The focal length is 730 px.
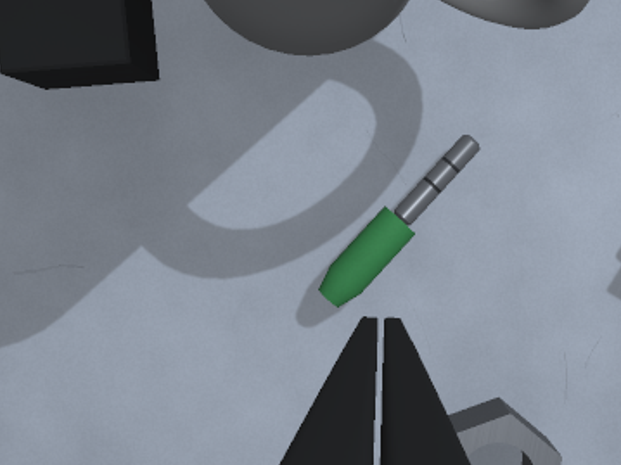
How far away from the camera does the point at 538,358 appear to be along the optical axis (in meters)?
0.204

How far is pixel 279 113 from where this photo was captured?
0.678 ft

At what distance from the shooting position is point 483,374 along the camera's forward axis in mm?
206

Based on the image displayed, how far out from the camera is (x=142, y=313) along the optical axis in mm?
212

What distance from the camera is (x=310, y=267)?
208 mm

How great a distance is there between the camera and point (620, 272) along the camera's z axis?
0.202m

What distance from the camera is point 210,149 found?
0.208 m

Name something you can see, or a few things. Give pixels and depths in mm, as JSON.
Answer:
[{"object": "plug", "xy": [391, 229], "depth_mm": 194}, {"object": "block", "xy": [73, 16], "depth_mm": 182}]
